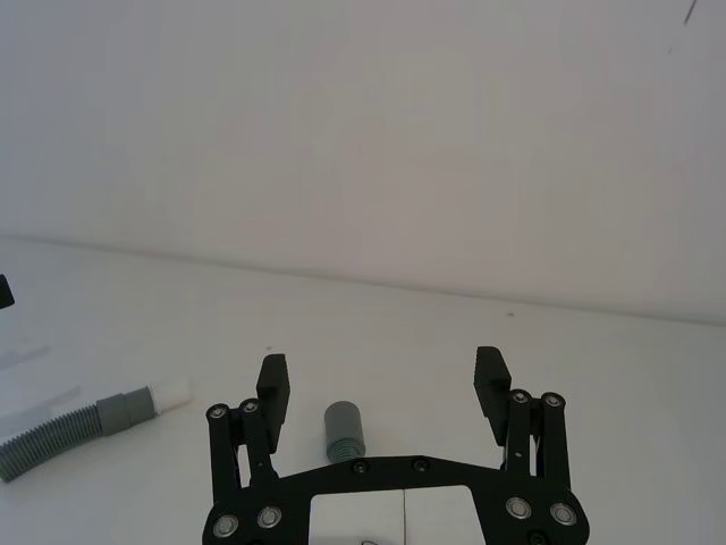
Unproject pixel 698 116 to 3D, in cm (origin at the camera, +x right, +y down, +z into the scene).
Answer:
(32.3, -15.2, 42.9)

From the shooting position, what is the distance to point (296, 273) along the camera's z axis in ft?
1.95

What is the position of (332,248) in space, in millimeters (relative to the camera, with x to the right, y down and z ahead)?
(-42, -31, 574)

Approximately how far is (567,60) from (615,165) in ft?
0.39

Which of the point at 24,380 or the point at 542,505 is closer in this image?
the point at 542,505

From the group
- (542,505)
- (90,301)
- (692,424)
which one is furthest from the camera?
(90,301)

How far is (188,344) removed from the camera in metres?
0.42

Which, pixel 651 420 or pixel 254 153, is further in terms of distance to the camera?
pixel 254 153

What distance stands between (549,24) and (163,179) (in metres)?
0.47

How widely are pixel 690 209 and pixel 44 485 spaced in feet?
2.06

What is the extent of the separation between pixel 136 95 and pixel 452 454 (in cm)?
50.9

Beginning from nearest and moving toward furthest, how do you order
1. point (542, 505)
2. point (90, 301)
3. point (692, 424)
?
1. point (542, 505)
2. point (692, 424)
3. point (90, 301)

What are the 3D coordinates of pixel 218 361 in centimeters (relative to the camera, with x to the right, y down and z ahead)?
(-13.4, 8.1, 40.6)

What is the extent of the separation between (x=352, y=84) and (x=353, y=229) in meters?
0.17

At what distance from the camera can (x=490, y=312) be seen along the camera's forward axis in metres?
0.49

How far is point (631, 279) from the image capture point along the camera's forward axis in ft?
1.71

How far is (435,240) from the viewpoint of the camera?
1.778 ft

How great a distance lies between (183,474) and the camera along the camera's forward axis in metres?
0.31

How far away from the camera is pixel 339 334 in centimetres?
44.4

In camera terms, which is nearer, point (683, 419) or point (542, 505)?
point (542, 505)

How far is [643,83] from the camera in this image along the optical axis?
1.390 ft

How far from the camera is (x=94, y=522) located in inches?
11.07

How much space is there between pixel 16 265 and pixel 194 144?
0.26m
